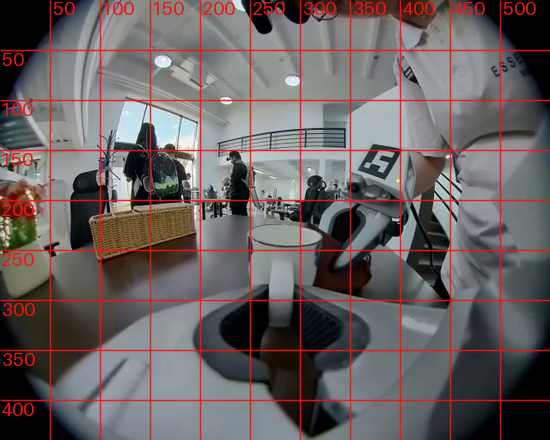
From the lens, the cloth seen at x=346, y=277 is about 0.16 m away.
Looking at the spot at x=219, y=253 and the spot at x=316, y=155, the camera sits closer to the spot at x=219, y=253.
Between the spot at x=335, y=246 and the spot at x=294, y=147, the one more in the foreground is the spot at x=335, y=246.
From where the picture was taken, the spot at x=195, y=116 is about 4.02 m away.
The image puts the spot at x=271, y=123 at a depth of 4.39 m.
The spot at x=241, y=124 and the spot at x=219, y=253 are 6.46 m apart.
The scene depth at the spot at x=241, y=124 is 4.85 m.
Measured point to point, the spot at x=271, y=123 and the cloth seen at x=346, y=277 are 5.80 m apart.
